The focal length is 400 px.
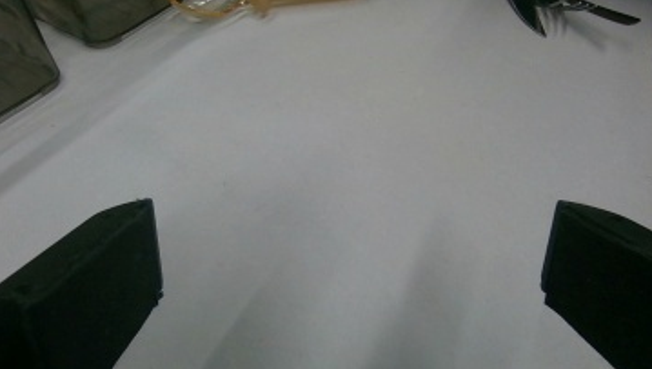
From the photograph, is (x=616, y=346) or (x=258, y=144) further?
(x=258, y=144)

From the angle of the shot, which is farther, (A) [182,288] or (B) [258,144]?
(B) [258,144]

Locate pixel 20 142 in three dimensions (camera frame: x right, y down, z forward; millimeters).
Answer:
(-125, -17, 158)

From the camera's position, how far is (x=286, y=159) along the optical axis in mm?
169

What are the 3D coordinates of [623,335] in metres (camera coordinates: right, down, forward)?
(0.048, 0.024, 0.063)

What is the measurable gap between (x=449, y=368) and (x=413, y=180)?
0.246 ft

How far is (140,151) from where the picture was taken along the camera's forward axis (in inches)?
6.39

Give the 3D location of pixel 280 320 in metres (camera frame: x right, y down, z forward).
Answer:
(-0.015, 0.044, 0.127)

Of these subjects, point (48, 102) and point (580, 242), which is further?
point (48, 102)

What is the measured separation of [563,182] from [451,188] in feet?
0.18

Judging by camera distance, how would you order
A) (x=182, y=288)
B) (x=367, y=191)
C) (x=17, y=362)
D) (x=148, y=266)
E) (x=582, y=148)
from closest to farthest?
(x=17, y=362)
(x=148, y=266)
(x=182, y=288)
(x=367, y=191)
(x=582, y=148)

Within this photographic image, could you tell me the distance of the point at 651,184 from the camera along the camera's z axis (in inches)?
7.22

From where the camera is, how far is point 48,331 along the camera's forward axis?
5.7 cm

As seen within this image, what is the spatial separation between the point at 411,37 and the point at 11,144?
0.21 metres

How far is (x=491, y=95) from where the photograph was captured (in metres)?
0.21

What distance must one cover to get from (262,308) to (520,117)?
0.16m

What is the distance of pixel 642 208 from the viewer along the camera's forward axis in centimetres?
17.4

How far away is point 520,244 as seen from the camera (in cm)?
15.6

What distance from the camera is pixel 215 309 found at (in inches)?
4.99

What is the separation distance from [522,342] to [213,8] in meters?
0.23

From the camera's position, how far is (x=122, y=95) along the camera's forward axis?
18.1 cm

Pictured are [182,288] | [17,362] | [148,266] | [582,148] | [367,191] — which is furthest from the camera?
[582,148]
